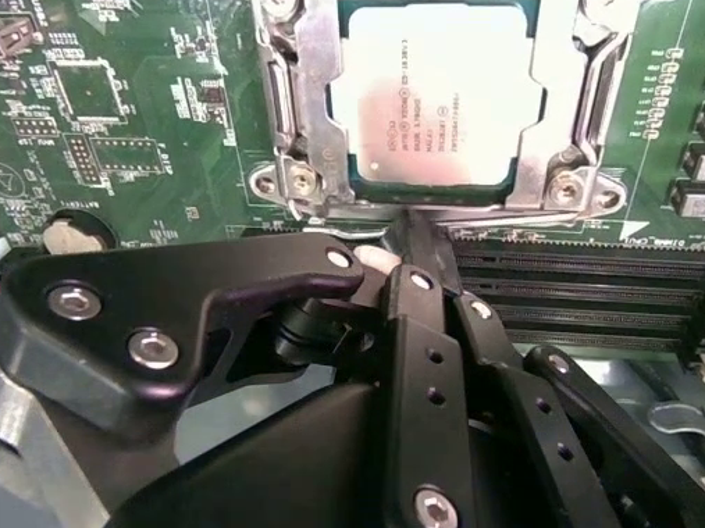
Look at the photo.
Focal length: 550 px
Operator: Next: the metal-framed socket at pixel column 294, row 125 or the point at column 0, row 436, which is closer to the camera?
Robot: The point at column 0, row 436.
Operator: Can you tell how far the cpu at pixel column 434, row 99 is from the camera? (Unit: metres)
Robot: Approx. 0.129 m.
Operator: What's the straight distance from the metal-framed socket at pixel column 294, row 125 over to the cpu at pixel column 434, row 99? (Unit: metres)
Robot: Approx. 0.037 m.
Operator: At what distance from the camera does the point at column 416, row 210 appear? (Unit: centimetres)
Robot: Approx. 15.5 cm.
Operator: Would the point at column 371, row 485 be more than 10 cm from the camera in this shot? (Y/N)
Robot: N.
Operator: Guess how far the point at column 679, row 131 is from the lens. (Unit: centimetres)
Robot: Approx. 13.2 cm.
